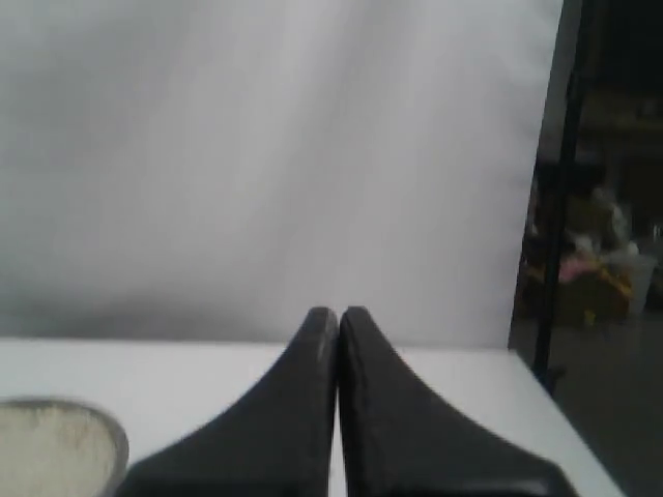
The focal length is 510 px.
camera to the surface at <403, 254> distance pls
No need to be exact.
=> 72 cm
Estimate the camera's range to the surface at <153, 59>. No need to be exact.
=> 69 cm
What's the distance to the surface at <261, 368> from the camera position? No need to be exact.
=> 66 cm
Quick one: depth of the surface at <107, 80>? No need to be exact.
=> 70 cm
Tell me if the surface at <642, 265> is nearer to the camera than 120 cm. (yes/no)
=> no
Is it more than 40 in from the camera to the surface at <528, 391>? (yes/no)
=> no
